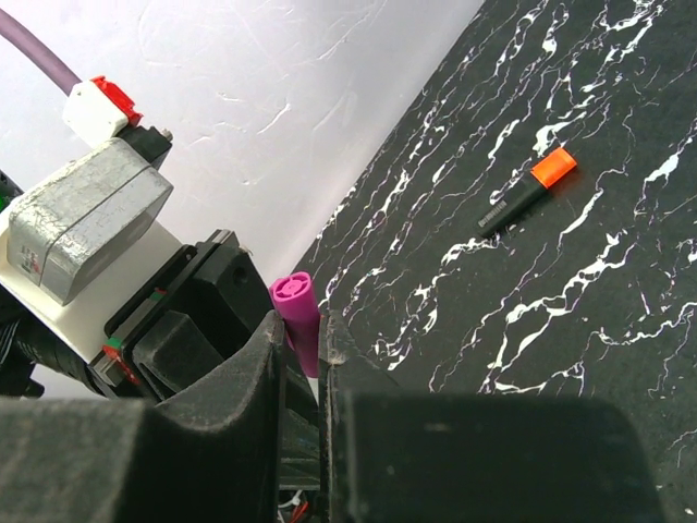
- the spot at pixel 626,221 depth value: 15.1 inches.
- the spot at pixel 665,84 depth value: 16.5 inches.
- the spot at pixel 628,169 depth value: 15.9 inches.
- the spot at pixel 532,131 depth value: 19.8 inches.
